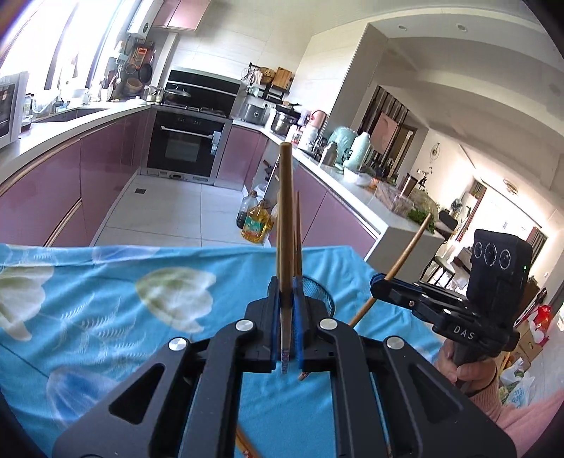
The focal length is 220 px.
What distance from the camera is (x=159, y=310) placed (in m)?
0.25

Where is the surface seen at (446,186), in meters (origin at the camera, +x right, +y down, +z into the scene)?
(3.756, -0.956, 3.942)

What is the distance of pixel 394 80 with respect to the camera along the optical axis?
2.33 meters

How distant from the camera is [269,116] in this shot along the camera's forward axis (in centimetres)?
232.5

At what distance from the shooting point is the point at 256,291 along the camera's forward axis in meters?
0.36

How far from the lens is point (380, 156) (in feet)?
11.71

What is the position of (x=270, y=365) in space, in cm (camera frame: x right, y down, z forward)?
(-0.5, 5.0, 6.7)

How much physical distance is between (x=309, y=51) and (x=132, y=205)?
2657mm

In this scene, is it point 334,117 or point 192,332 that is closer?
point 192,332

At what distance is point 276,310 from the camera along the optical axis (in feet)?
0.30

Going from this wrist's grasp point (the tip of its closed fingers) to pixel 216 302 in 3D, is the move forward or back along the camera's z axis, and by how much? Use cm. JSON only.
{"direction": "forward", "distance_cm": 18.0}

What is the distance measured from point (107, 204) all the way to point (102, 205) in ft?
0.40

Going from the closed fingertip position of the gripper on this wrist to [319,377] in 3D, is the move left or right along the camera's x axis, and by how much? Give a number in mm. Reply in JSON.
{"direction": "right", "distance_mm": 50}

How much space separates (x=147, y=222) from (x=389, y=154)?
13.304ft

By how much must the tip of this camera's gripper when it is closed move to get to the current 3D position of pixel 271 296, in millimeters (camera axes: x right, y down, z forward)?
(-6, -1, -29)

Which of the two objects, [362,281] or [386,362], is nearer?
[386,362]

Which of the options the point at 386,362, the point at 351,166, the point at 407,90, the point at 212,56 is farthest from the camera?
the point at 407,90

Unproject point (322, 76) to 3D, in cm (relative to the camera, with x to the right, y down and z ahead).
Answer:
(38.3, -152.5, 178.2)

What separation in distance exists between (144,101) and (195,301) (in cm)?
216.0

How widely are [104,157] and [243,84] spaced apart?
1.92 m

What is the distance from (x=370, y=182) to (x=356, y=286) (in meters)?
0.80

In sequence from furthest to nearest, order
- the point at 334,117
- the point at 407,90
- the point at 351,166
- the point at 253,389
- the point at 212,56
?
1. the point at 407,90
2. the point at 212,56
3. the point at 334,117
4. the point at 351,166
5. the point at 253,389

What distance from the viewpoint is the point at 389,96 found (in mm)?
2988

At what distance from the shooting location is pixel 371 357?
0.216 feet

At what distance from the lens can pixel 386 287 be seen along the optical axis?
0.558 feet

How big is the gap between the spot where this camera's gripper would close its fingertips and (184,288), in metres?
0.24
